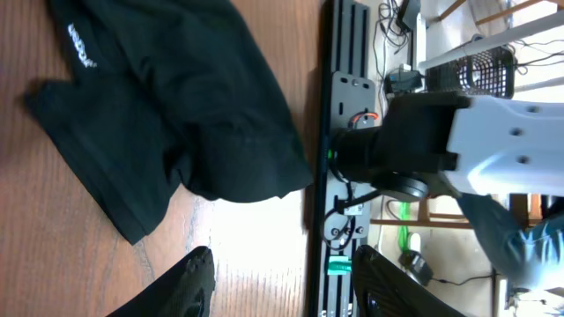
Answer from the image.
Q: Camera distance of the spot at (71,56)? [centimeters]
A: 23.9 cm
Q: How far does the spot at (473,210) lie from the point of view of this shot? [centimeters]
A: 103.4 cm
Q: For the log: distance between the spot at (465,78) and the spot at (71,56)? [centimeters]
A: 181.6 cm
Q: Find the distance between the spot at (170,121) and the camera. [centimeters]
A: 26.6 cm
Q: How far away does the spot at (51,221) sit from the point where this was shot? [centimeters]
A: 23.5 cm
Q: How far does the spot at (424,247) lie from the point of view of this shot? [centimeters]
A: 175.0 cm
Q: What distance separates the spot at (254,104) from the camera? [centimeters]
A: 27.6 cm
